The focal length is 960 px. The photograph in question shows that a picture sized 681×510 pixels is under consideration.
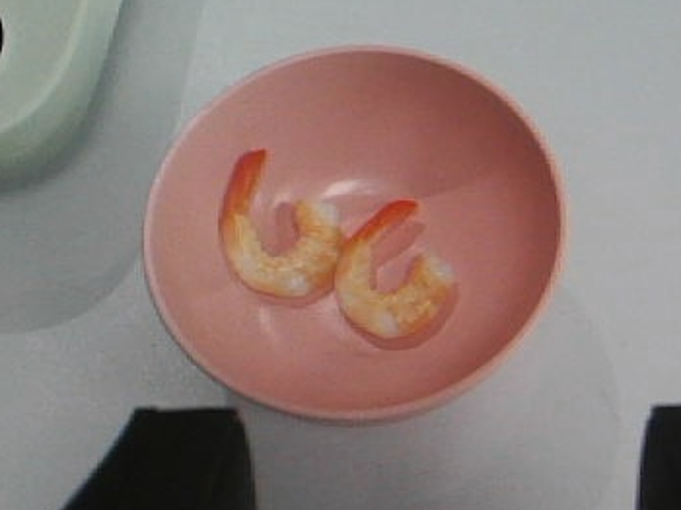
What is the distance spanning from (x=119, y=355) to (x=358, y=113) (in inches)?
4.85

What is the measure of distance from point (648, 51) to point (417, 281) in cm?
15.1

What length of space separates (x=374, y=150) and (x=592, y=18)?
0.127 metres

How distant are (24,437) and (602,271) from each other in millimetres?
214

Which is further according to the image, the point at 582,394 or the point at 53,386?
the point at 53,386

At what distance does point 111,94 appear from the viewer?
0.411m

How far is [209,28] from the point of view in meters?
0.423

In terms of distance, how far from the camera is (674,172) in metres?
0.368

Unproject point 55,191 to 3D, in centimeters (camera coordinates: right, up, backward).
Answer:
(-11.2, 2.5, -39.2)

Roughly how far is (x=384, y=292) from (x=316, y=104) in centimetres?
7.2

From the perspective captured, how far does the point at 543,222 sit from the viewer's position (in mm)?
307

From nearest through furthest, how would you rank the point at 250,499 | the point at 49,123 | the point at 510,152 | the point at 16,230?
the point at 250,499, the point at 510,152, the point at 49,123, the point at 16,230

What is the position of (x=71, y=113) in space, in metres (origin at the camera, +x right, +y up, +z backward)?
(-0.097, 0.051, -0.356)

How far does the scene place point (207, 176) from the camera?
33.6 cm

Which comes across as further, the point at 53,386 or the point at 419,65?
the point at 53,386

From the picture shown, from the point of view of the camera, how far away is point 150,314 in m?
0.365

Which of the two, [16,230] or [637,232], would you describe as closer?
[637,232]

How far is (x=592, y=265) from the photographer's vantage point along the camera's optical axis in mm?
354

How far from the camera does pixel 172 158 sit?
1.051 feet

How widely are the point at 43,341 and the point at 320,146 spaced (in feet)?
0.404

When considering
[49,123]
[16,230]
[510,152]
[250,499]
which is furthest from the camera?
[16,230]

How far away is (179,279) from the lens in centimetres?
31.5

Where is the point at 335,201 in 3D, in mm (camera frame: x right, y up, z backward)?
(-2, 20, -358)
